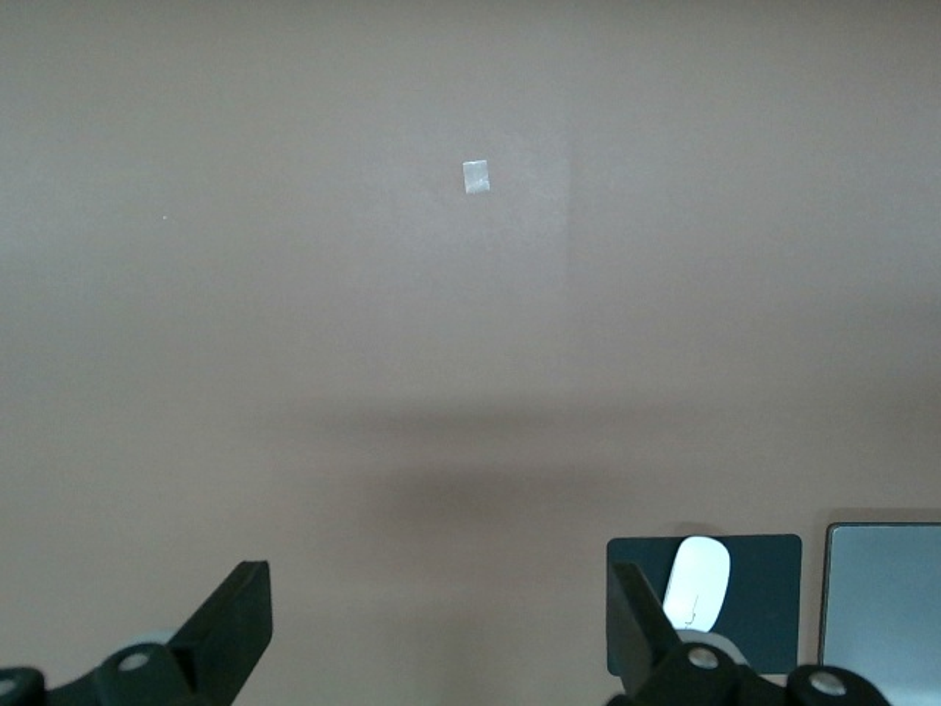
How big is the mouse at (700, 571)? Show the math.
Actual size ≈ 10.3 cm
Opposite edges: (687, 628), (709, 537)
Size in the image = sqrt((709 - 687)^2 + (628 - 537)^2) = 94 px
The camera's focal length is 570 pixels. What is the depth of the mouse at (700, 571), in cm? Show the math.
Depth = focal length * actual size / size in the image = 570 * 10.3 / 94 = 62.5 cm
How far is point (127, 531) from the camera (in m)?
0.633
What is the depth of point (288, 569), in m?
0.631
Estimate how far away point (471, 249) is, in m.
0.577
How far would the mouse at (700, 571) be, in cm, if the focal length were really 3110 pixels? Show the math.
Depth = focal length * actual size / size in the image = 3110 * 10.3 / 94 = 340.8 cm
